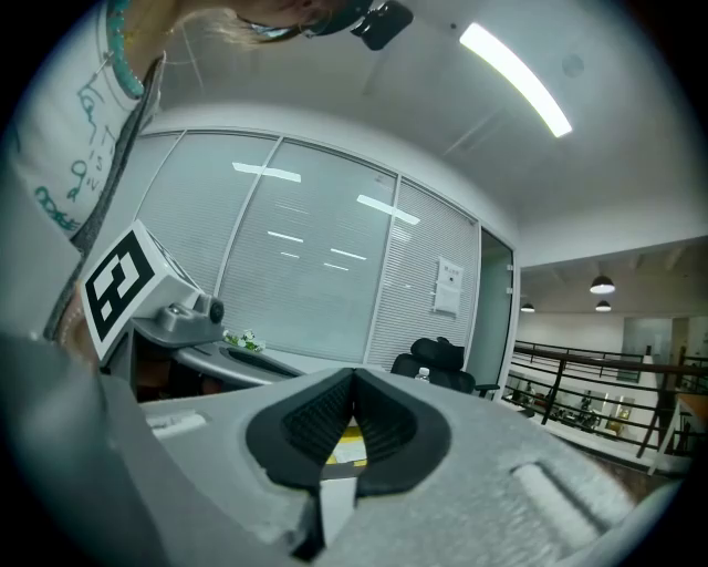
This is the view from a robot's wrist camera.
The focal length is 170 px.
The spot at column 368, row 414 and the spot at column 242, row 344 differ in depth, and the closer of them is the spot at column 368, row 414.
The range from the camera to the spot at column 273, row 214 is 1086 millimetres.
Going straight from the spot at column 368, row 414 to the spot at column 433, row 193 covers 1880 millimetres.
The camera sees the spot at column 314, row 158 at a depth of 1194 millimetres.
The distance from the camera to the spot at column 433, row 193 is 1478 millimetres.
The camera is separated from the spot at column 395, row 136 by 1435 millimetres.
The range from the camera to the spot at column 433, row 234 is 1457 millimetres.
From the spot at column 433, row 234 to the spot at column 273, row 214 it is 1372 millimetres.
